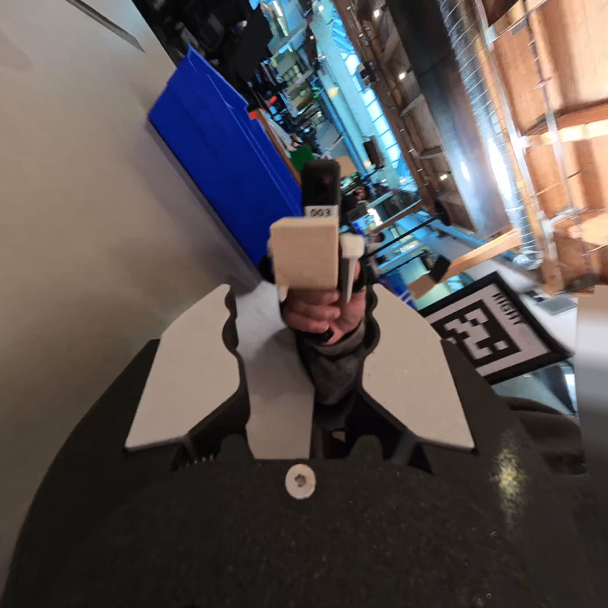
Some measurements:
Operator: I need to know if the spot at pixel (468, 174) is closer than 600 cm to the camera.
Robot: Yes.
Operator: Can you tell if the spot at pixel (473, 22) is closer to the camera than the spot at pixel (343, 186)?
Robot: Yes.
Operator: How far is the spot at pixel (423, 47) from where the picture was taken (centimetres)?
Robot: 311 cm.
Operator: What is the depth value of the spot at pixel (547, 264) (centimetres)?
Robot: 371 cm.
